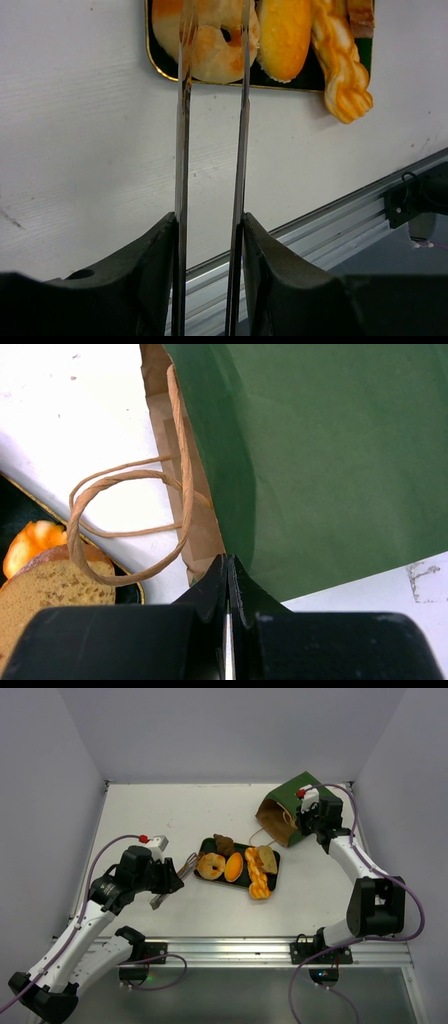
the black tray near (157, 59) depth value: 26 cm.
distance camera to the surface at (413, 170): 49 cm.
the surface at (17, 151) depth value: 24 cm.
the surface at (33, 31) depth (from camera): 23 cm.
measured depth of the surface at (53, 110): 25 cm.
